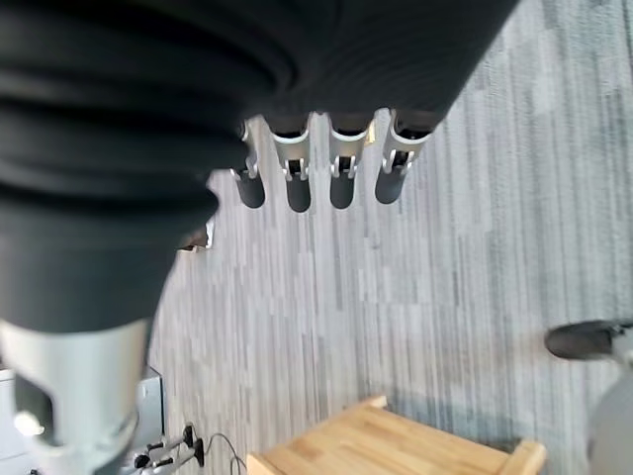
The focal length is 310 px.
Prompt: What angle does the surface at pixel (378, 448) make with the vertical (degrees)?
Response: 3

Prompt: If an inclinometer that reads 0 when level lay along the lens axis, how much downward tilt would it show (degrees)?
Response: 45

